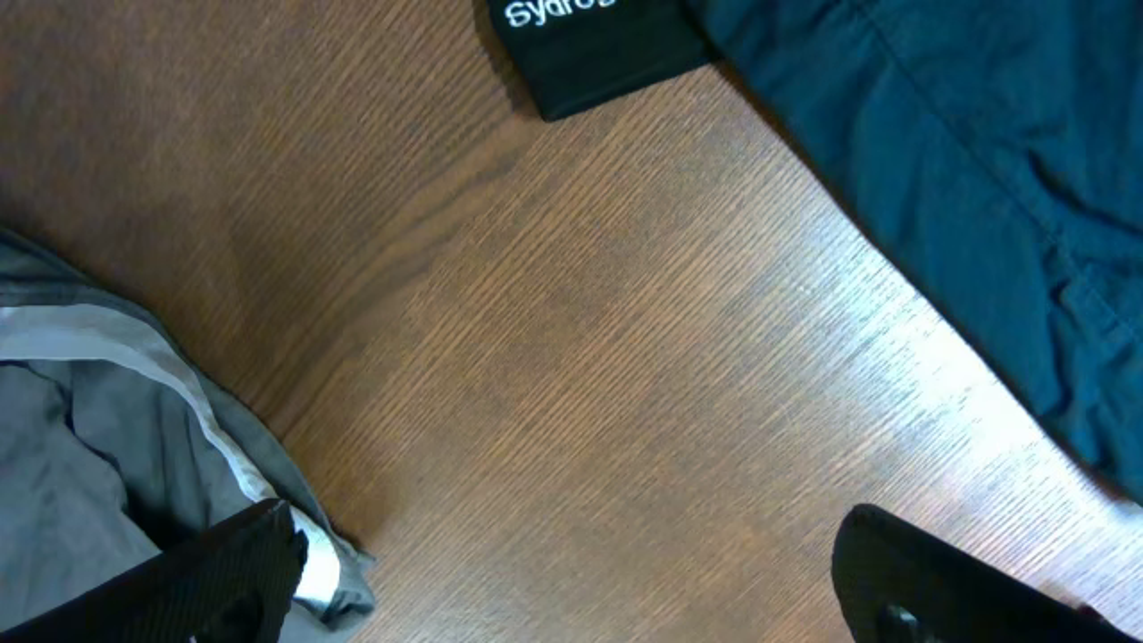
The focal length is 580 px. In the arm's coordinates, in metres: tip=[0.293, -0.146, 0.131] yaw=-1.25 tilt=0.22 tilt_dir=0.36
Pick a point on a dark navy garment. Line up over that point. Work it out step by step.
Dark navy garment: pixel (958, 106)
Where the gripper would land: (571, 332)
Gap right in the image ≈ 0.143 m
Gap up in the image ≈ 0.087 m
Image right, in the arm's axes = (cos(yaw), sin(yaw)) = (cos(-1.25), sin(-1.25)) = (0.315, -0.949)
Image up, in the arm's axes = (-sin(yaw), cos(yaw)) = (0.949, 0.315)
Move = gap right × image right + gap up × image up = 0.143 × (0.315, -0.949) + 0.087 × (0.949, 0.315) = (0.128, -0.108) m
Goal = tip + move = (0.293, -0.146) + (0.128, -0.108) = (0.421, -0.254) m
Length of the move = √(0.128² + (-0.108)²) = 0.167 m
Already lined up (within 0.02 m)? 0.167 ≥ 0.02, so no
